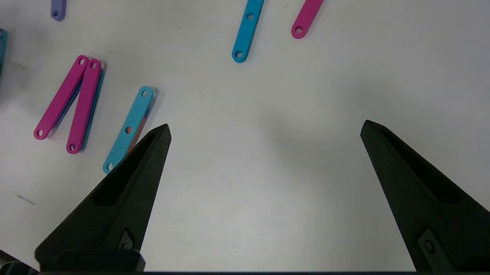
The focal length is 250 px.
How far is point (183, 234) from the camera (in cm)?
28.9
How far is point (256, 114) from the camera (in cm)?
29.1
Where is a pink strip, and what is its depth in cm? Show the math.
Pixel: (94, 68)
Endpoints: (72, 153), (95, 59)
Size in pixels = √((95 - 72)² + (153 - 59)²) = 97 px
Physical size ≈ 12.8 cm
Distance = focal length × physical size / size in pixels = 250 × 12.8 / 97 = 33.0 cm
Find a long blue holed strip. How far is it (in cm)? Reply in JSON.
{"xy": [242, 55], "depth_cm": 29.7}
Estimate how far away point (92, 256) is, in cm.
6.2
